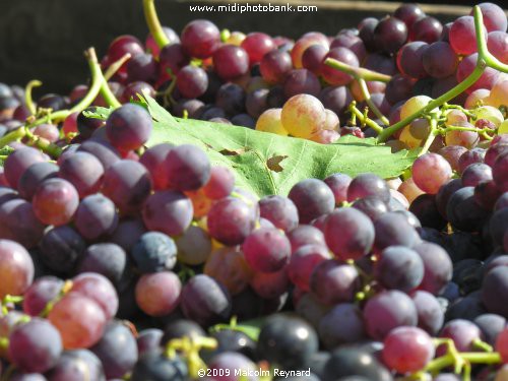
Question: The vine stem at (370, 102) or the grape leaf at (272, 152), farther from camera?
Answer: The vine stem

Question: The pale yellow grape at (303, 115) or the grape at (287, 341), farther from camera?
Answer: The pale yellow grape

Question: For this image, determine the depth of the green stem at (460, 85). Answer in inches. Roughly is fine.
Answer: 17 inches

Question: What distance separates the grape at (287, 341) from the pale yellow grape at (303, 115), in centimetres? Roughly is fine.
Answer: 15 centimetres

